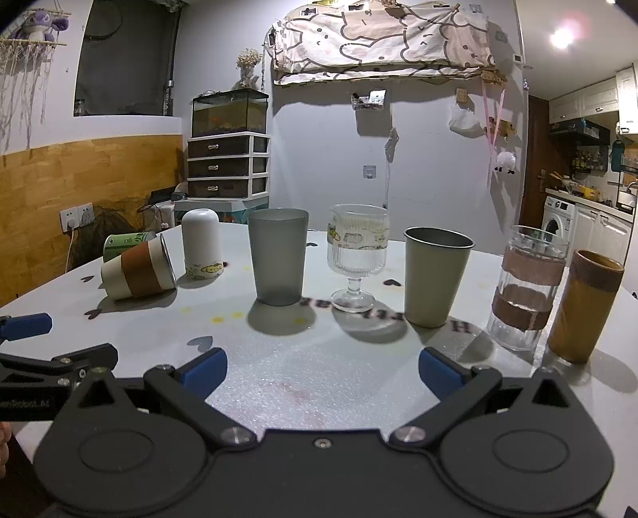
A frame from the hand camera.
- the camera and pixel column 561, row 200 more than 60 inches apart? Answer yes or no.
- yes
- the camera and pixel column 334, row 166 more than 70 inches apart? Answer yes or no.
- no
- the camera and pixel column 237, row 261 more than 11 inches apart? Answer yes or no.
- yes
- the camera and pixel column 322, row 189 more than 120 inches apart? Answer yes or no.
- no
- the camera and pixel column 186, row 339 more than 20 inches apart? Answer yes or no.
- no
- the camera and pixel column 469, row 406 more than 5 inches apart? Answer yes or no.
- no
